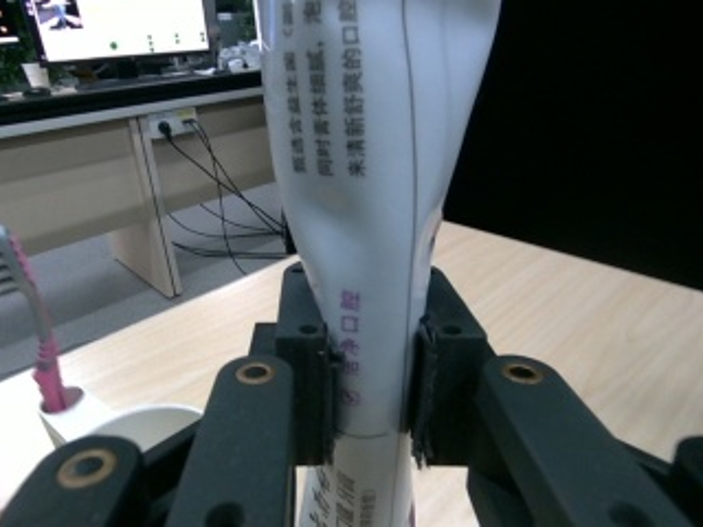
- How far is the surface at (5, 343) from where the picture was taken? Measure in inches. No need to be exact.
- 70 inches from the camera.
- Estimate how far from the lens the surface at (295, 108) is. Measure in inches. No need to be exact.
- The camera is 3 inches from the surface at (295, 108).
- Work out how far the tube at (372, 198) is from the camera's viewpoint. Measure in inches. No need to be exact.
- Somewhere near 3 inches.
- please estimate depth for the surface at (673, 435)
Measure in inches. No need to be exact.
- Looks like 12 inches.
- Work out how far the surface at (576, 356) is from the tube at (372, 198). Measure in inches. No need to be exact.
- Roughly 14 inches.
